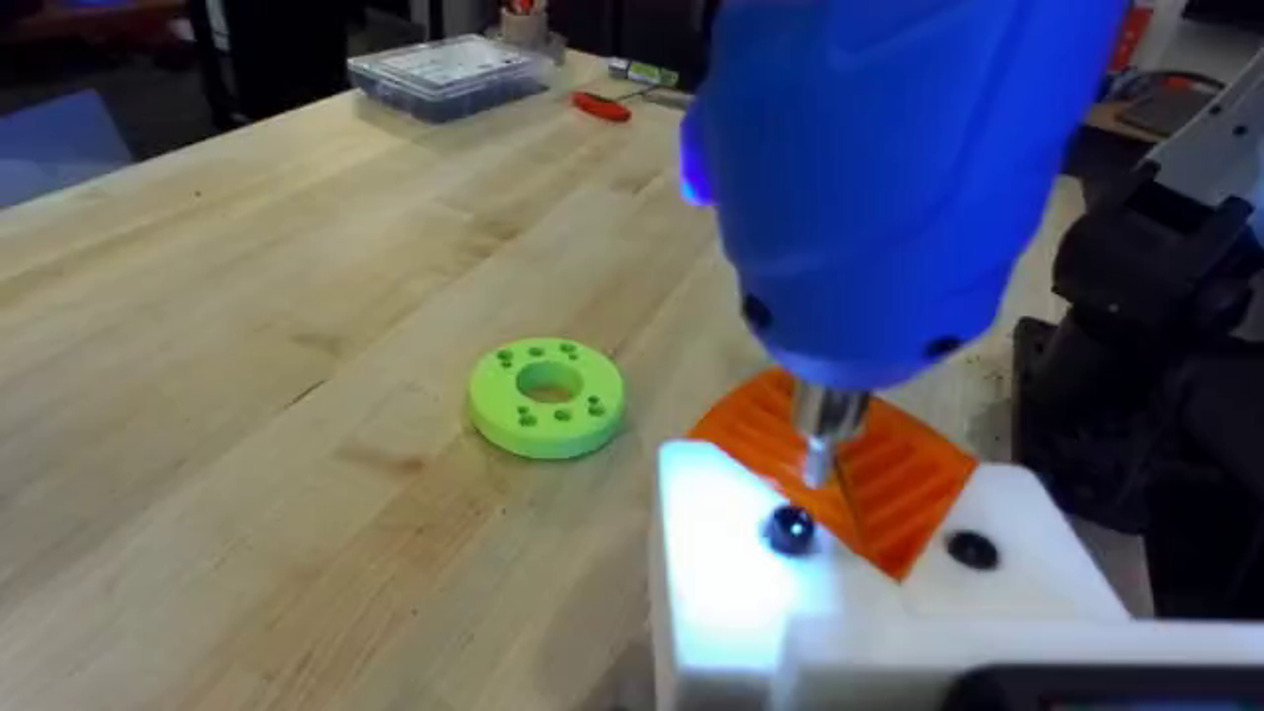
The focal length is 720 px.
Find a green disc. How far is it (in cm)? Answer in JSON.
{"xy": [546, 384], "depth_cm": 42.8}
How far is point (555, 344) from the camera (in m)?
0.437
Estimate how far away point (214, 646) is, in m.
0.287
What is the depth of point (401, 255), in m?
0.536
